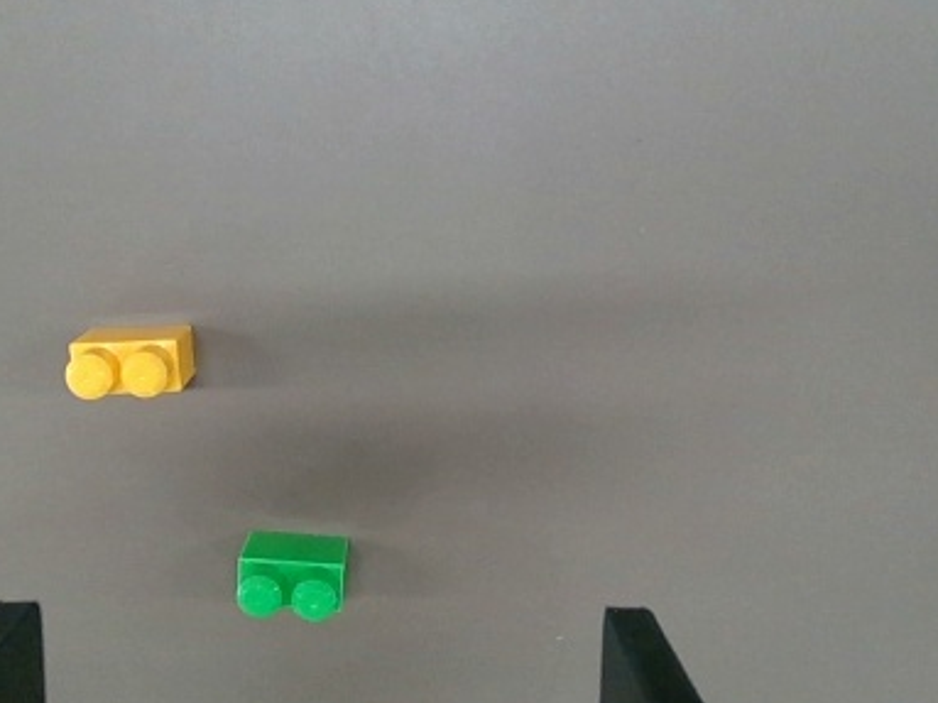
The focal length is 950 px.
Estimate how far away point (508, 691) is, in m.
0.611
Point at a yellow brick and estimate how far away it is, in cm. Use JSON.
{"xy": [133, 366], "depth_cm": 52.4}
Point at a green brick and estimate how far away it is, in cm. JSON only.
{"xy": [292, 576], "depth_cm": 56.2}
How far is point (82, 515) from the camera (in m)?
0.596
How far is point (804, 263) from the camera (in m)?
0.559
